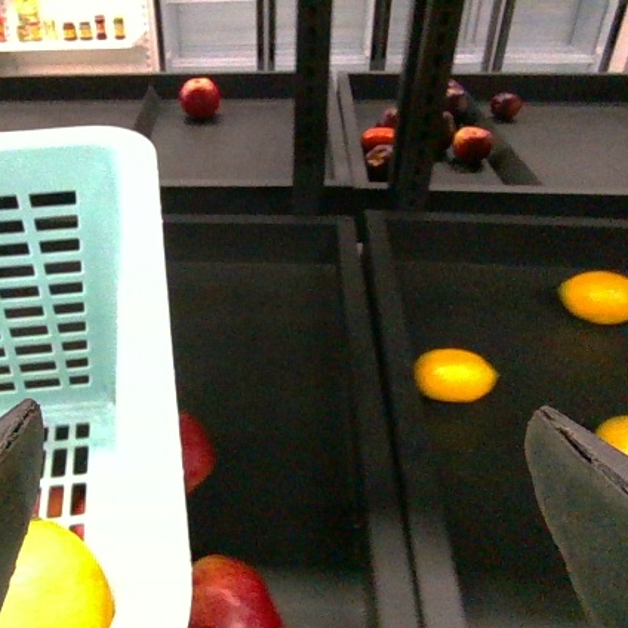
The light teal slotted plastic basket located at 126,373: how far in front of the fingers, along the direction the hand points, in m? 0.090
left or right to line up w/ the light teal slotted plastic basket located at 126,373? left
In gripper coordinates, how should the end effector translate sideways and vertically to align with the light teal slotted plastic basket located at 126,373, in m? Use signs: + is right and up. [-0.047, -0.060]
